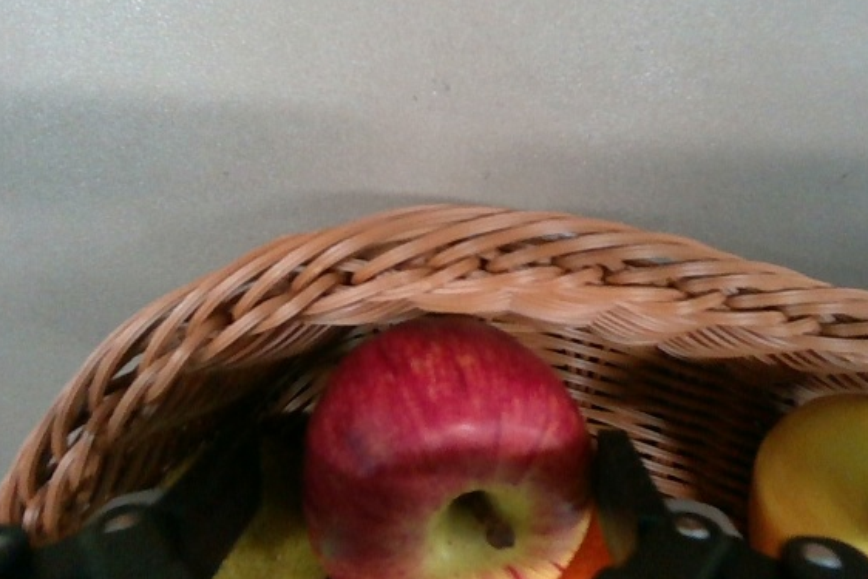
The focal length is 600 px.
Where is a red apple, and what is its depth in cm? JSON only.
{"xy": [447, 467], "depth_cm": 12.3}
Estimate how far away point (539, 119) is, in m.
0.18
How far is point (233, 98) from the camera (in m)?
0.17
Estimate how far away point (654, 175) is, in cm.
18.1
